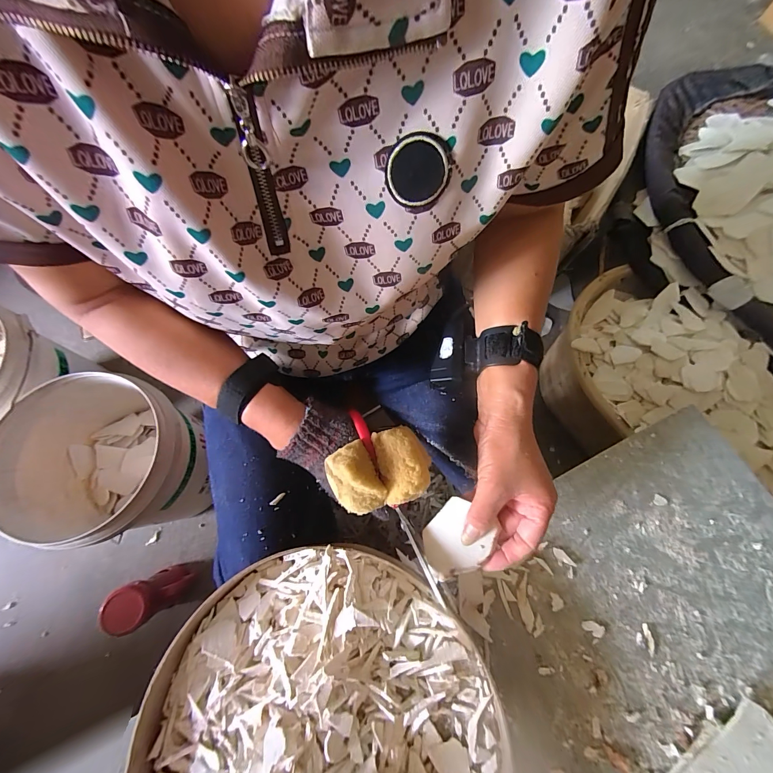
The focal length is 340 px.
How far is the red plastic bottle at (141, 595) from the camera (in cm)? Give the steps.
Endpoints: (98, 623), (196, 574)
Actual size: about 22.6 cm
Apparent size = sqrt((196 - 98)^2 + (623 - 574)^2) = 110 px
Distance = focal length * actual size / apparent size = 340 * 22.6 / 110 = 69.9 cm
